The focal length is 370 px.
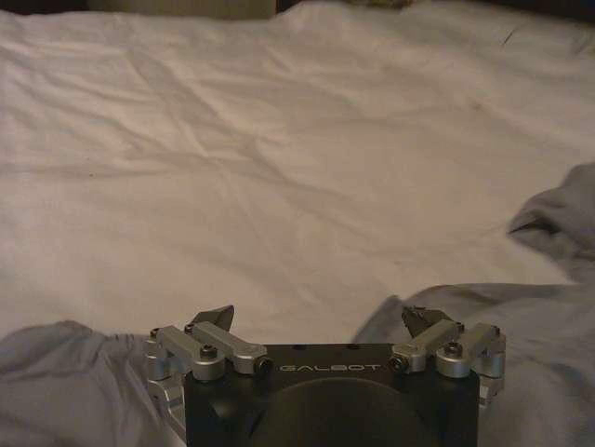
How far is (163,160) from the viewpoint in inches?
18.75

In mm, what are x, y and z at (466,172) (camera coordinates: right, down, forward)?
(253, -83, 553)

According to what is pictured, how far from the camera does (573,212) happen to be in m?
0.41

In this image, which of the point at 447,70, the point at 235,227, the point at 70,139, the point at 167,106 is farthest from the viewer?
the point at 447,70

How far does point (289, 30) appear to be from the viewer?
4.348 feet

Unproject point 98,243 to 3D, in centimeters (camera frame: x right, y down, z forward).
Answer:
(-19.2, 1.5, 34.8)

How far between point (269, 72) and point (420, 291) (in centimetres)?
67.8

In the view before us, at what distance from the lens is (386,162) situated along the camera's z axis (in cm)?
55.0

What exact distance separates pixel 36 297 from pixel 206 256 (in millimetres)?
142

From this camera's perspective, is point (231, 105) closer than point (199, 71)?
Yes

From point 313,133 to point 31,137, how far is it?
405 millimetres

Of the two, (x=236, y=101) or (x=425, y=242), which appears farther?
(x=236, y=101)

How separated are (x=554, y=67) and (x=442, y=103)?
0.34m

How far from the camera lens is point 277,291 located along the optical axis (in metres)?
0.34

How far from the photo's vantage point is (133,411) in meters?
0.21

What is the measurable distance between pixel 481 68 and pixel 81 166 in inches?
33.09

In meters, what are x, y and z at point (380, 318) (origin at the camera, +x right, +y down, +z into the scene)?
(0.069, 0.078, 0.311)

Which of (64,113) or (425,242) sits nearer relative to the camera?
(425,242)

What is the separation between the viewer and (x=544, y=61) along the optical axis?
0.88 meters

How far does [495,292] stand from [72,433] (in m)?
0.33

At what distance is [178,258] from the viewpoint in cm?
34.9

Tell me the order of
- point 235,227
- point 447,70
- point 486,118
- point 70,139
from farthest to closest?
point 447,70
point 486,118
point 70,139
point 235,227

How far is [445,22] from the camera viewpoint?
1.48m
